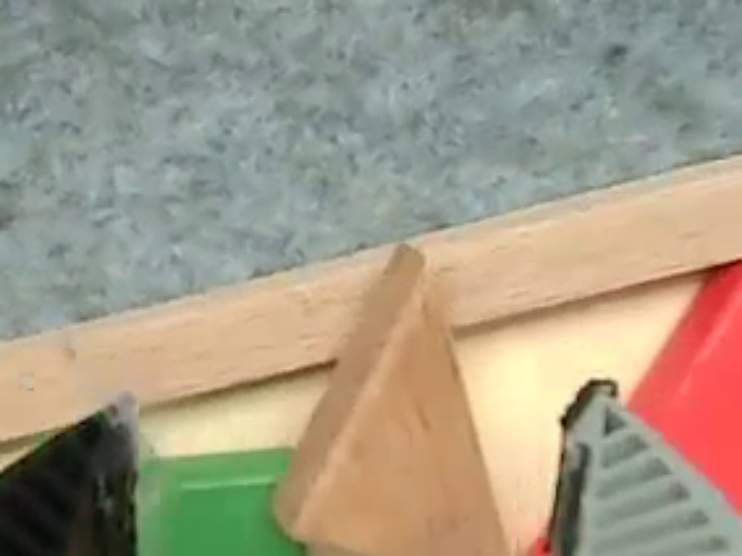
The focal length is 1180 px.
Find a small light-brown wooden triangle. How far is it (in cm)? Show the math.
Pixel: (386, 481)
Edge pixels: (292, 467), (471, 417)
Span in the image = sqrt((471 - 292)^2 + (467 - 417)^2) = 186 px
Actual span: about 2.2 cm
Distance from the camera = focal length * actual span / span in the image = 1180 * 2.2 / 186 = 14.0 cm
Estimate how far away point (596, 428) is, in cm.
11.5
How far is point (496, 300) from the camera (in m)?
0.138
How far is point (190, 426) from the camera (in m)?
0.146
